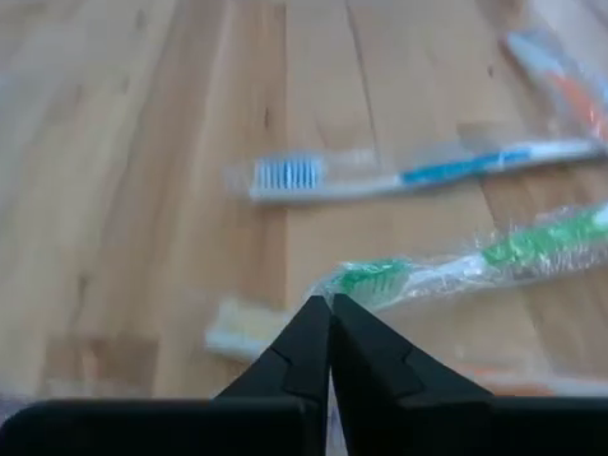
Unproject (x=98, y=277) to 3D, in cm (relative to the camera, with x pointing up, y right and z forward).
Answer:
(-1.9, -8.0, 15.7)

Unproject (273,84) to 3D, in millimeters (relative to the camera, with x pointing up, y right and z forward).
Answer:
(82, -18, 237)

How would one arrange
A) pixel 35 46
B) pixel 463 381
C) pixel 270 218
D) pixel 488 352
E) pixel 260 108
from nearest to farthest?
1. pixel 463 381
2. pixel 488 352
3. pixel 270 218
4. pixel 260 108
5. pixel 35 46

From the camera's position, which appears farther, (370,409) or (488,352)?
(488,352)

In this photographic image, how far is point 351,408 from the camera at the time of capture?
0.267 feet

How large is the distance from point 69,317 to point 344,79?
18.6 centimetres

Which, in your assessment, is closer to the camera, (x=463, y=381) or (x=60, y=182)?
(x=463, y=381)

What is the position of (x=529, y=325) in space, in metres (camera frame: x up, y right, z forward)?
(-0.034, 0.079, 0.146)

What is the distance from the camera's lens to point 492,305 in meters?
0.151

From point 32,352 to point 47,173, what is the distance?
91 mm

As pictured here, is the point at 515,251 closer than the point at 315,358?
No

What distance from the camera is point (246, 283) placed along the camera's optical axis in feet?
0.512

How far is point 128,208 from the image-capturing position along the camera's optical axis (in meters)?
0.179

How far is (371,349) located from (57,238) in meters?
0.150

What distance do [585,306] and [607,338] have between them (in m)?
0.012

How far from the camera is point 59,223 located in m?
0.173

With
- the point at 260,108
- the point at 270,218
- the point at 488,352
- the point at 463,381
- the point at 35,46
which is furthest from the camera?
the point at 35,46

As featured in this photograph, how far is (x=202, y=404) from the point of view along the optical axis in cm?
3.5

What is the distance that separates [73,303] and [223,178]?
81 millimetres

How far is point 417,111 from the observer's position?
0.222m

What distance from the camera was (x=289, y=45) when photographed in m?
0.264

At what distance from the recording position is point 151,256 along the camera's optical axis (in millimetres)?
163

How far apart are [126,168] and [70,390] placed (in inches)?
4.06
